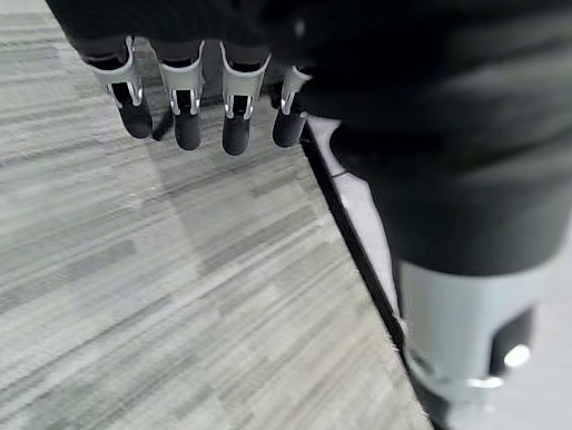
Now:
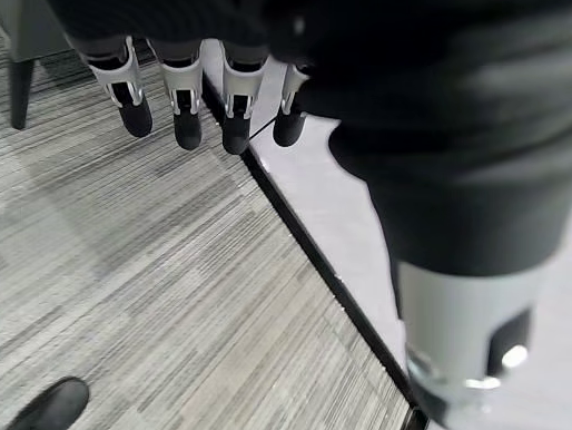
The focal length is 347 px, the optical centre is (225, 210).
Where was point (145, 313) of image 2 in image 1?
[232, 314]
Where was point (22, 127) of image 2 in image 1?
[159, 138]
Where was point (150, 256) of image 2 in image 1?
[240, 265]
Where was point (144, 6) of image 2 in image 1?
on the gripper
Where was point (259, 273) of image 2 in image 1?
[326, 299]
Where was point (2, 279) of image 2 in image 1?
[132, 262]
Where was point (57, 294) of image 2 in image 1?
[169, 283]
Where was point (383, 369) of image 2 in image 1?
[424, 414]
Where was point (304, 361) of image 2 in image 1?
[356, 389]
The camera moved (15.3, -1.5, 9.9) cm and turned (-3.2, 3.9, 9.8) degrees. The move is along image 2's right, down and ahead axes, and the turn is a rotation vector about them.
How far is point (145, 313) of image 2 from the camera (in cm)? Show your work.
In image 1: (232, 314)
Lens distortion: small
Corrected for the turn = (232, 314) rotated by (3.2, -3.9, -9.8) degrees = (224, 293)
Parallax in x = 224 - 145 = 79 px
Pixels from centre = 224 - 225 = -1 px
Depth = (focal length * move right - pixels from centre * move ahead) / parallax = (347 * 15.3 - (-1) * 9.9) / 79 = (5309.1 - (-9.9)) / 79 = 5319 / 79 = 67.3 cm
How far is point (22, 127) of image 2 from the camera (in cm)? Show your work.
In image 1: (159, 138)
Lens distortion: small
Corrected for the turn = (159, 138) rotated by (3.2, -3.9, -9.8) degrees = (120, 131)
Parallax in x = 120 - 22 = 98 px
Pixels from centre = 120 - 225 = -105 px
Depth = (focal length * move right - pixels from centre * move ahead) / parallax = (347 * 15.3 - (-105) * 9.9) / 98 = (5309.1 - (-1039.5)) / 98 = 6348.6 / 98 = 64.8 cm
